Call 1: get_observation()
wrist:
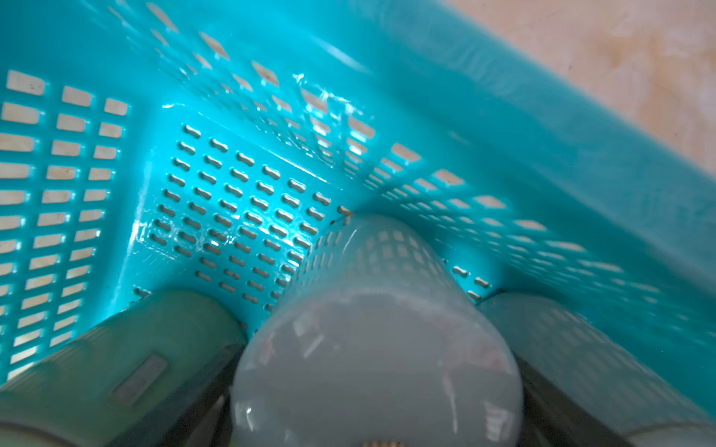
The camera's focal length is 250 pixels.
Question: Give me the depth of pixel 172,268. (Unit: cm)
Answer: 15.3 cm

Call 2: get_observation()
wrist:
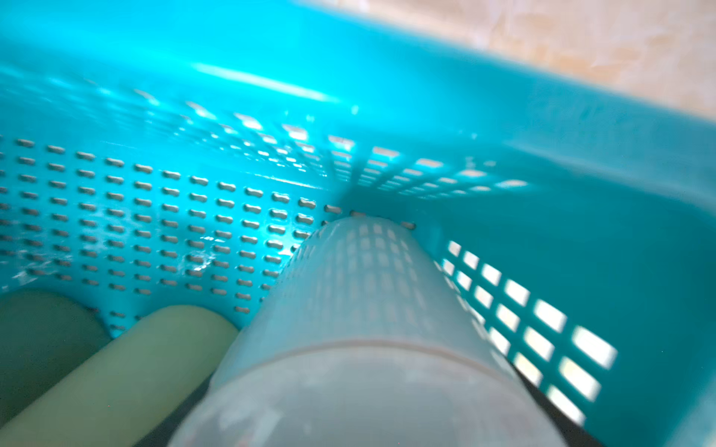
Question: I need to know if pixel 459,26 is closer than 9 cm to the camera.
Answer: No

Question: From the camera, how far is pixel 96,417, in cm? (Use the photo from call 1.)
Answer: 8.3 cm

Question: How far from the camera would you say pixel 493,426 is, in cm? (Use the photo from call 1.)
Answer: 6.2 cm

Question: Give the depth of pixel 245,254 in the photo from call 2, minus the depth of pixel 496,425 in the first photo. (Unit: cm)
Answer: 9.2 cm

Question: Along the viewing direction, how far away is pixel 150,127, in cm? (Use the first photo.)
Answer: 13.5 cm

